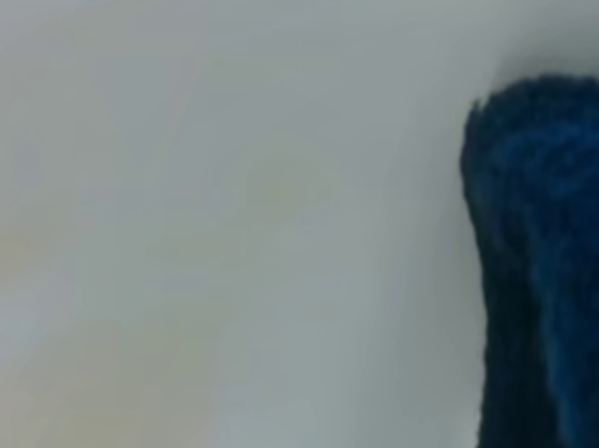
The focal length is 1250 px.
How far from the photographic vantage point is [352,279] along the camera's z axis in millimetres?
143

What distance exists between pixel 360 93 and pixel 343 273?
0.020 metres

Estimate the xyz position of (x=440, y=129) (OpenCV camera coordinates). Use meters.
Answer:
(0.016, -0.011, 0.140)

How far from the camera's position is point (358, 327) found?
0.471 feet

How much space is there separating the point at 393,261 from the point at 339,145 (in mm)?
14

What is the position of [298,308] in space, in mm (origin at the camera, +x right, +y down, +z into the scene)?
(0, 10, 145)

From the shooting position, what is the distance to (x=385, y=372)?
145 mm

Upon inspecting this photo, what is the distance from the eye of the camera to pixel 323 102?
0.466ft

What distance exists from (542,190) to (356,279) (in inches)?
0.93

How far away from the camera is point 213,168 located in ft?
0.477

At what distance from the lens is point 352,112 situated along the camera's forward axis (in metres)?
0.141

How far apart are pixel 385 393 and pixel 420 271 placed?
1.5cm

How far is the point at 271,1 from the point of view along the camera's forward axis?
0.470 ft

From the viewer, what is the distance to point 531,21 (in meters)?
0.138

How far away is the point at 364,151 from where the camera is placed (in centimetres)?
14.1

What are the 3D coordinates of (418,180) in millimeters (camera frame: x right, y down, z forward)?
(13, -5, 141)
